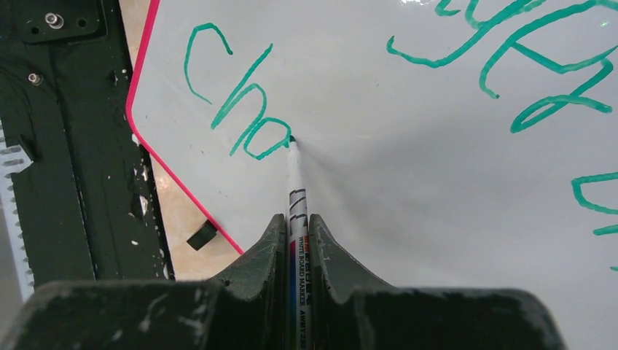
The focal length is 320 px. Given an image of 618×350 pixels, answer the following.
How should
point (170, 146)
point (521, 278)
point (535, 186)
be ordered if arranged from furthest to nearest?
1. point (170, 146)
2. point (521, 278)
3. point (535, 186)

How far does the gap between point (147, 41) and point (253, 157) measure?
4.09 inches

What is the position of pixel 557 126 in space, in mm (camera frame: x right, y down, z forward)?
(95, -19, 119)

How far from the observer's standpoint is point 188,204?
293 mm

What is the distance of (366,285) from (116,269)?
0.295 meters

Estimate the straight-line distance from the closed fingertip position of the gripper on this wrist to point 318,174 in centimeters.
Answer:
4.4

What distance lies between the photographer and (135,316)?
0.032 metres

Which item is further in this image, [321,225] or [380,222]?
[380,222]

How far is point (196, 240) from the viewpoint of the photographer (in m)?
0.264

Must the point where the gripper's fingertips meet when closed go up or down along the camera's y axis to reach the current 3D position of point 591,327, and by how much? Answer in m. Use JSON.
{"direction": "down", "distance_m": 0.051}

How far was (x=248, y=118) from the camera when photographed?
0.192m

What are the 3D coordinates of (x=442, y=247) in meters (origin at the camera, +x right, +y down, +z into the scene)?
(0.072, 0.038, 0.168)

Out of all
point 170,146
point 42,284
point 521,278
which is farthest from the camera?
point 42,284

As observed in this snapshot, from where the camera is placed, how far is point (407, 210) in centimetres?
16.8

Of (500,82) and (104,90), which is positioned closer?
(500,82)

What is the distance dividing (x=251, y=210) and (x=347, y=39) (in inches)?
5.57

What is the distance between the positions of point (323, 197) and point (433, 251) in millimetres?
69

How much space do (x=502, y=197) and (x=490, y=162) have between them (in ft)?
0.058

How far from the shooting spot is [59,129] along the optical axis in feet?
0.919

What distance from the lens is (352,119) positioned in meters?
0.159

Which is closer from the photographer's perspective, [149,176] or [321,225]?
[321,225]

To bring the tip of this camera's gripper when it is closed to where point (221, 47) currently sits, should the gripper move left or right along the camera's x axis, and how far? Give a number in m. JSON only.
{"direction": "left", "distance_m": 0.046}

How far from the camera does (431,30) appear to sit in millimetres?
126

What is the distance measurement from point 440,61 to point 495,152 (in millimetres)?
45

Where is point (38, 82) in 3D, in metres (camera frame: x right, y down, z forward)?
(-0.240, -0.084, 0.277)

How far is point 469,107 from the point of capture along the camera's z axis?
13.1cm

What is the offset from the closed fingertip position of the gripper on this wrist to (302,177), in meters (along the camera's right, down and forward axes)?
(0.000, -0.020, 0.006)
